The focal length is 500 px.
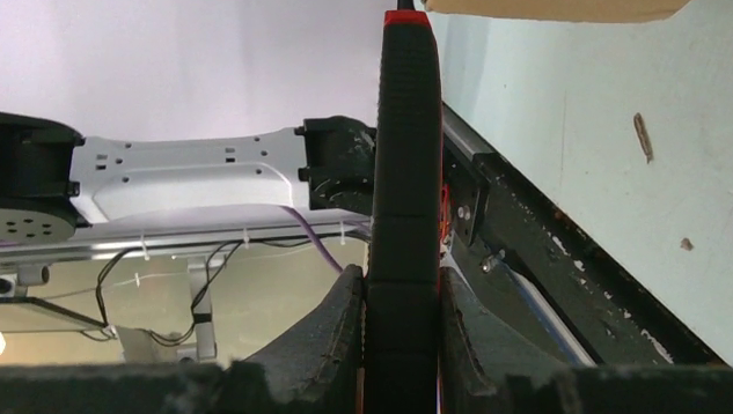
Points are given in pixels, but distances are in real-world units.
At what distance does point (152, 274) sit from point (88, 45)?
1.220 feet

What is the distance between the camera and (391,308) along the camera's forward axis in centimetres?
11.1

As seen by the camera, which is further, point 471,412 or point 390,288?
point 390,288

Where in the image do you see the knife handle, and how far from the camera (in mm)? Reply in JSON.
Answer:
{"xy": [405, 145], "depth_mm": 123}

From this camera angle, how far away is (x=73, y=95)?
712 millimetres

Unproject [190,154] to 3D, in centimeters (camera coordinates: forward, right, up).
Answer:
(45.1, -15.4, 4.6)

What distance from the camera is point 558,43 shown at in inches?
12.68

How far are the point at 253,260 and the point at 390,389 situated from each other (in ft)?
2.605

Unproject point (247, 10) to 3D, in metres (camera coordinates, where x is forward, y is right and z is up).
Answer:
(0.703, -0.163, 0.270)

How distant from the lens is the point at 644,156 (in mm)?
253

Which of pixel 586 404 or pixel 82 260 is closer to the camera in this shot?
pixel 586 404

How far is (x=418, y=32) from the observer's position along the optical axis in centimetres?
13.1

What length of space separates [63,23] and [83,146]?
0.325 meters

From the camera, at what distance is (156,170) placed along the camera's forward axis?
1.446 feet

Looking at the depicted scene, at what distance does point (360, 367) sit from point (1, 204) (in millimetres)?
406

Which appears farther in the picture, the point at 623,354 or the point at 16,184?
the point at 16,184

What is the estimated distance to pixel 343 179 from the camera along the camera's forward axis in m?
0.460

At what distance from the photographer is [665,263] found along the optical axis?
0.793ft
